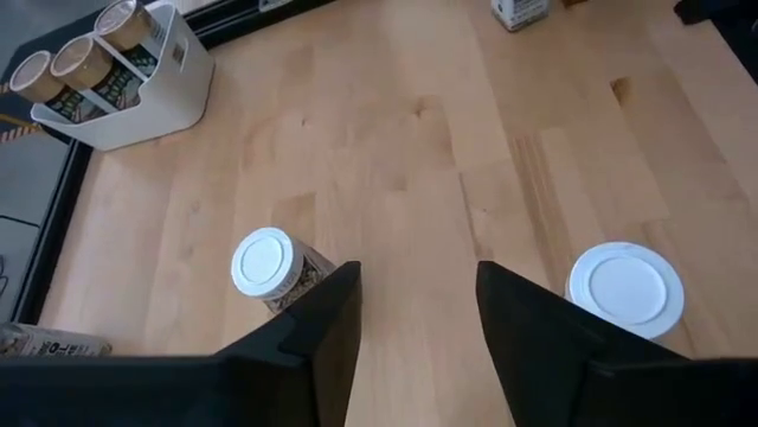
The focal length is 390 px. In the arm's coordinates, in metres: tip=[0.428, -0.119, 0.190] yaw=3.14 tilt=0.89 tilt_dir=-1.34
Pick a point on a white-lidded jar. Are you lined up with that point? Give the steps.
White-lidded jar: pixel (622, 282)
Spot straight below the gripper: (474, 371)
Offset right in the picture ≈ 0.076 m
Offset up in the picture ≈ 0.019 m
Picture right, in the arm's axes = (cos(yaw), sin(yaw)) = (cos(3.14), sin(3.14)) = (-1.000, 0.002)
Picture up, in the arm's axes = (-sin(yaw), cos(yaw)) = (-0.002, -1.000)
Move = offset right × picture right + offset up × picture up = 0.076 × (-1.000, 0.002) + 0.019 × (-0.002, -1.000) = (-0.076, -0.019) m
Goal = tip + move = (0.428, -0.119) + (-0.076, -0.019) = (0.352, -0.138) m
Distance to move = √((-0.076)² + (-0.019)²) = 0.078 m
Lined up (within 0.02 m)? 0.078 ≥ 0.02, so no
